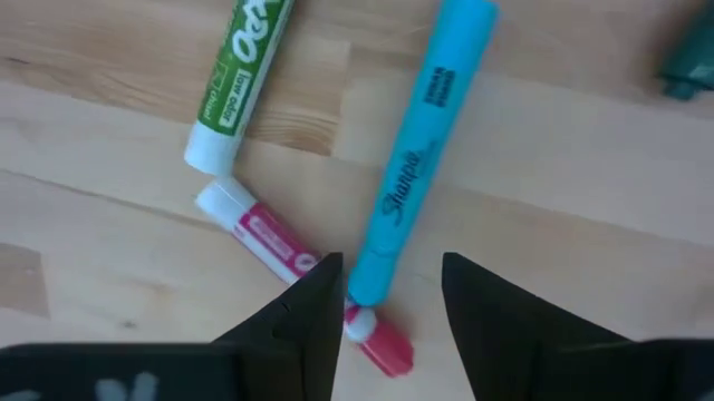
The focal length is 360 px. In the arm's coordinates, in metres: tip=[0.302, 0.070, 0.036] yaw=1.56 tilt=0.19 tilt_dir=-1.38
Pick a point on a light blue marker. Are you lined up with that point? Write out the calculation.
Light blue marker: pixel (413, 166)
Where the gripper would land: (398, 235)
Offset right in the picture ≈ 0.004 m
Offset up in the picture ≈ 0.025 m
Picture right, in the arm's axes = (cos(yaw), sin(yaw)) = (cos(1.56), sin(1.56)) = (0.011, 1.000)
Picture up, in the arm's axes = (-sin(yaw), cos(yaw)) = (-1.000, 0.011)
Move = offset right * picture right + offset up * picture up = 0.004 * (0.011, 1.000) + 0.025 * (-1.000, 0.011) = (-0.025, 0.004) m
New position = tip + move = (0.302, 0.070) + (-0.025, 0.004) = (0.277, 0.074) m
Distance to move = sqrt((-0.025)^2 + 0.004^2) = 0.025 m
Lined up (within 0.02 m)? 0.025 >= 0.02, so no
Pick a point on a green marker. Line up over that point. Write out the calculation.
Green marker: pixel (237, 78)
Where the gripper would land: (398, 235)
Offset right in the picture ≈ -0.056 m
Offset up in the picture ≈ 0.051 m
Picture right, in the arm's axes = (cos(yaw), sin(yaw)) = (cos(1.56), sin(1.56)) = (0.011, 1.000)
Picture up, in the arm's axes = (-sin(yaw), cos(yaw)) = (-1.000, 0.011)
Move = offset right * picture right + offset up * picture up = -0.056 * (0.011, 1.000) + 0.051 * (-1.000, 0.011) = (-0.052, -0.055) m
New position = tip + move = (0.302, 0.070) + (-0.052, -0.055) = (0.250, 0.015) m
Distance to move = sqrt((-0.052)^2 + (-0.055)^2) = 0.076 m
Lined up to begin with (within 0.02 m)? 0.076 >= 0.02, so no
